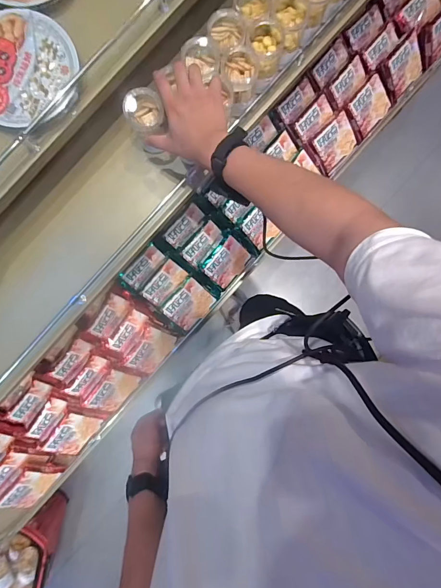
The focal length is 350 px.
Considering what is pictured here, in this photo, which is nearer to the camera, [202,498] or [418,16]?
[202,498]

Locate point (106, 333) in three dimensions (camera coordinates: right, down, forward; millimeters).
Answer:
(-302, 105, 935)

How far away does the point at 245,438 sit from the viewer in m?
0.356

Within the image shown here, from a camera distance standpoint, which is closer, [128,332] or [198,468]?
[198,468]

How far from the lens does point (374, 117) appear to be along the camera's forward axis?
94.6 cm

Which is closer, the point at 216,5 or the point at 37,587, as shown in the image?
the point at 216,5

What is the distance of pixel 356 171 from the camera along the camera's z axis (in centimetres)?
217.3

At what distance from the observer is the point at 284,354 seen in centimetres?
44.8

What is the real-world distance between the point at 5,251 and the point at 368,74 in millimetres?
1007

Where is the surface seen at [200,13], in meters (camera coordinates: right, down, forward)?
(-0.038, -0.554, 0.673)

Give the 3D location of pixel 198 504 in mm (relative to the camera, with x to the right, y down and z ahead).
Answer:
(-20, 196, 328)

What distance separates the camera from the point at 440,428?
0.202 meters

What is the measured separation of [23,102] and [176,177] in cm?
27.7

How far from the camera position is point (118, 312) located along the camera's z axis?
93.0 cm

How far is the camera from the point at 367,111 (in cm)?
93.2

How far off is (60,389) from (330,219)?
830 millimetres

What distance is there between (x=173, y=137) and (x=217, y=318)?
44.07 inches

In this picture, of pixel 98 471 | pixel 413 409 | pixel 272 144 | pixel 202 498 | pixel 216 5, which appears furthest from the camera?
pixel 98 471

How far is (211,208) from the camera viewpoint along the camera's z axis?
3.001 ft

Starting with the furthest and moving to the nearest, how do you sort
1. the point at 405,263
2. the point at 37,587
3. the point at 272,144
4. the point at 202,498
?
the point at 37,587 → the point at 272,144 → the point at 202,498 → the point at 405,263

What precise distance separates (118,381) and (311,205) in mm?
753

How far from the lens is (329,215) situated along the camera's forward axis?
37.0cm

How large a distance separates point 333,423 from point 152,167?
1.920ft
